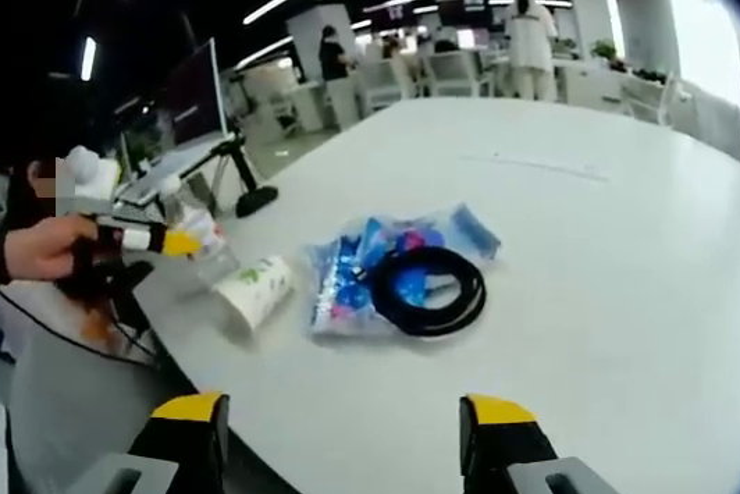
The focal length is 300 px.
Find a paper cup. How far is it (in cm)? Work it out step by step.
Location: (253, 292)
Edge pixels: (244, 269), (271, 309)
Span in the image = sqrt((271 - 244)**2 + (309 - 269)**2) = 48 px
Physical span ~ 5.2 cm
Distance from the camera = focal length * physical span / span in the image = 300 * 5.2 / 48 = 32.5 cm
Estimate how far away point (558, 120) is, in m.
0.572
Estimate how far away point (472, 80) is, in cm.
211.2
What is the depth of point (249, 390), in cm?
25.7
